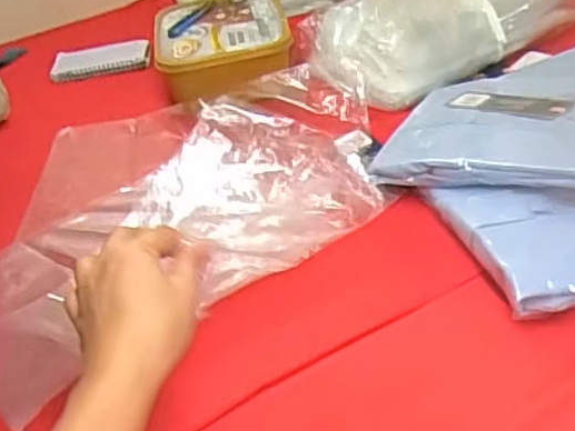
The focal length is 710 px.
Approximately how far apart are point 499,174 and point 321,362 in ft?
0.730

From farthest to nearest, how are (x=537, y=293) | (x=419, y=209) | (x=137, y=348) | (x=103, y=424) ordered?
(x=419, y=209) → (x=537, y=293) → (x=137, y=348) → (x=103, y=424)

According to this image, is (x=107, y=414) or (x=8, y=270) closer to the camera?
(x=107, y=414)

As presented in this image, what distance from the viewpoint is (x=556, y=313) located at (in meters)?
0.511

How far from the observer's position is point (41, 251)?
69.3cm

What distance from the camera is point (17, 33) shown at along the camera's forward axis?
111.9 cm

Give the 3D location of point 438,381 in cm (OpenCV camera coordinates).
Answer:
(10.2, 11.2, 47.8)

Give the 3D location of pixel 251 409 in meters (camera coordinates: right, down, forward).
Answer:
(-0.025, 0.136, 0.502)

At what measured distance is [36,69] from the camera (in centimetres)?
103.5

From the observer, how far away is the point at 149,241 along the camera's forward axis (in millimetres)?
444

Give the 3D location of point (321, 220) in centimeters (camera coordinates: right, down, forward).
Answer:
(3.2, 0.5, 66.3)

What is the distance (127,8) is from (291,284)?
2.541 feet

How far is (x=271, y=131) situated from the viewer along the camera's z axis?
72.8cm

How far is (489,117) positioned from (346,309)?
0.263m

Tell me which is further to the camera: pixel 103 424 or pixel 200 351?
pixel 200 351

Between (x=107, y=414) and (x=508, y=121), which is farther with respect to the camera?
(x=508, y=121)

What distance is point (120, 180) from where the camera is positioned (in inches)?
31.46

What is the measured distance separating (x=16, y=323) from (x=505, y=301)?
36.7cm

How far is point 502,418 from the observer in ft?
1.505

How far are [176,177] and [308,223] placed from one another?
0.472 ft

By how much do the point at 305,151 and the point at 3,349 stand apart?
1.085ft

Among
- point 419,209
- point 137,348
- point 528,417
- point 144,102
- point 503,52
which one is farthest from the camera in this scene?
point 144,102

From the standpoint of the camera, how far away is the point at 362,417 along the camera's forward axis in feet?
1.539
